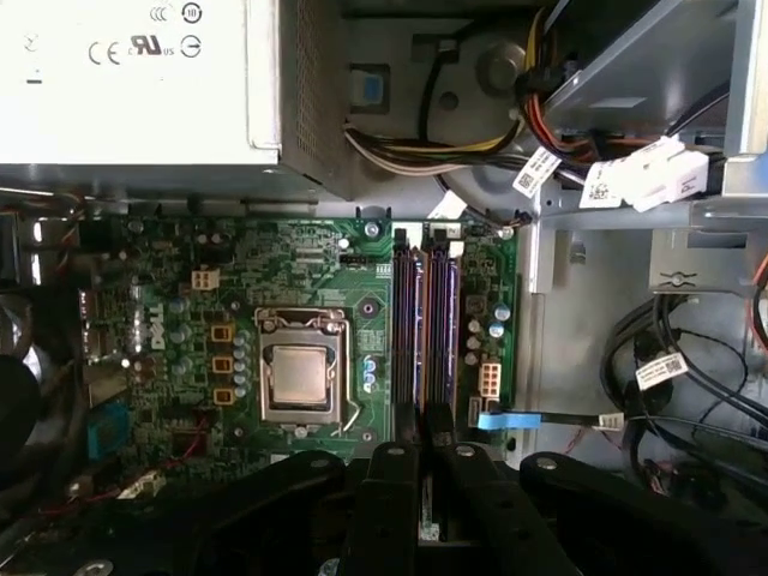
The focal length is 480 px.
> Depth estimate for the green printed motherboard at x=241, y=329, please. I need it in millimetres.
268
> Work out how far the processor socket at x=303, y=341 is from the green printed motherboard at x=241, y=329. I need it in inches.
1.4
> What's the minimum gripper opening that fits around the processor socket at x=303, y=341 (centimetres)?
4.9
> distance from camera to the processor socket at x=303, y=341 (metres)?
0.264
